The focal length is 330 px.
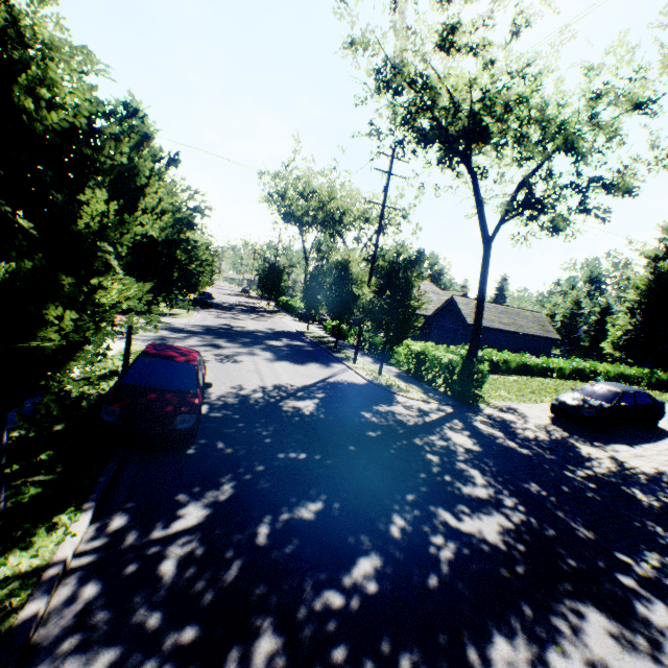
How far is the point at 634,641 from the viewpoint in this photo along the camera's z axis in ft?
14.6

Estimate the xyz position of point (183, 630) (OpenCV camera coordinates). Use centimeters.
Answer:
(-164, 322, 362)

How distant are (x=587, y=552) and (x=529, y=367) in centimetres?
2415

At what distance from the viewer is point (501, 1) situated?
12.5 m

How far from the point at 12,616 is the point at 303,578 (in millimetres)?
3098

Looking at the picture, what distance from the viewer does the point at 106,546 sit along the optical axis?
452cm

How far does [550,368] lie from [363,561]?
96.8ft

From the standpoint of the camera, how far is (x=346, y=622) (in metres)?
4.02

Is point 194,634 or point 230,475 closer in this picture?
point 194,634

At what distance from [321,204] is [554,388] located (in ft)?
79.5

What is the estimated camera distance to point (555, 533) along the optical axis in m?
6.52

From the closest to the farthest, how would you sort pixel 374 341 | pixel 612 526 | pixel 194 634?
1. pixel 194 634
2. pixel 612 526
3. pixel 374 341

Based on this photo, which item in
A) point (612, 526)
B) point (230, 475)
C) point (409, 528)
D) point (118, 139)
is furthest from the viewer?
point (612, 526)

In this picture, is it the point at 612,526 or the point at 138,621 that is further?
the point at 612,526

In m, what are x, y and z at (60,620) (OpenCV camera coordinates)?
(-2.89, 3.02, 3.52)

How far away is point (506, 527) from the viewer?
21.2ft

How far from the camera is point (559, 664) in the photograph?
3.97 metres

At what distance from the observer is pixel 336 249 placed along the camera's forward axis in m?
56.6

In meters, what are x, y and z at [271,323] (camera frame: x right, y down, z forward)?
(-6.24, -1.10, 33.56)

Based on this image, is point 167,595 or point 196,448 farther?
point 196,448

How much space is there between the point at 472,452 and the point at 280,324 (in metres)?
26.3

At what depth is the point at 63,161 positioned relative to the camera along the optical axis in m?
4.18

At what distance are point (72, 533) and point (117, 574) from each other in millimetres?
892
